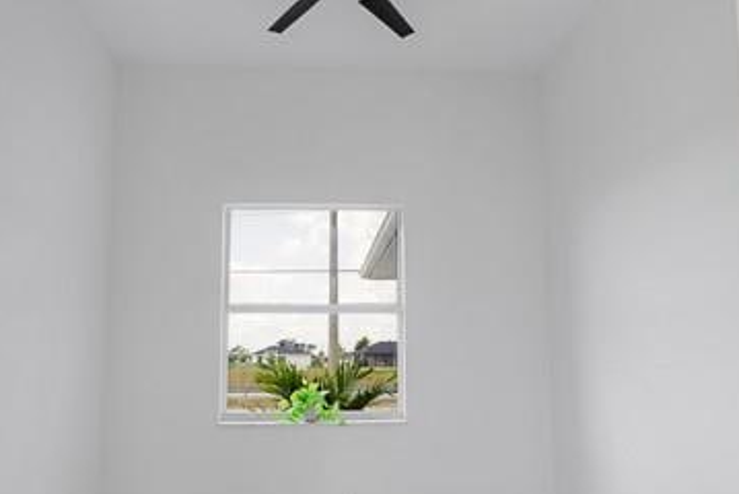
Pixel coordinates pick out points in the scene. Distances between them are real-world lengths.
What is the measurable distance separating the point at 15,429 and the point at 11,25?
1711mm

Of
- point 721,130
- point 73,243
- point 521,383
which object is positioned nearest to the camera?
point 721,130

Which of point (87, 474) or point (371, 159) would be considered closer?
point (87, 474)

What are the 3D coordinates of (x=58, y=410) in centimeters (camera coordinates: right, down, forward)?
(-156, 82, 320)

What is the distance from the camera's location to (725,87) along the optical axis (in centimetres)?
246

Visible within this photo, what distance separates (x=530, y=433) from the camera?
407 cm

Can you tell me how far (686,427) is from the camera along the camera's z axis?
2.61 meters

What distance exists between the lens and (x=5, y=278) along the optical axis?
106 inches

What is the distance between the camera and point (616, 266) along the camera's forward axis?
3.33 metres

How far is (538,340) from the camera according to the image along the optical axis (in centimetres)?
420

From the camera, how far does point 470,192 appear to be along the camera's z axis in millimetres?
4362

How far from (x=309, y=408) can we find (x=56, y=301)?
1643 mm

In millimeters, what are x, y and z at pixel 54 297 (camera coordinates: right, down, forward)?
(-1556, 252, 3201)

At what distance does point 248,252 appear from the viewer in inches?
172

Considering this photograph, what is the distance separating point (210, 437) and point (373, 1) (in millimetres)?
2602

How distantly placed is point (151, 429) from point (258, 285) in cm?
113

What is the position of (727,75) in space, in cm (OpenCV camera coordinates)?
(127, -60, 246)

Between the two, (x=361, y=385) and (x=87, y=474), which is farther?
(x=361, y=385)

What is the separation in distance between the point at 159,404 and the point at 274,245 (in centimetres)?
126

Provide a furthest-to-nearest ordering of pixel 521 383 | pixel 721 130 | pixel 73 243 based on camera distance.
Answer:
1. pixel 521 383
2. pixel 73 243
3. pixel 721 130

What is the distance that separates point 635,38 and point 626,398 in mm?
1687

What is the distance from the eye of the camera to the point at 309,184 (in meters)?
4.30

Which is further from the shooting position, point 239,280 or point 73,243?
point 239,280
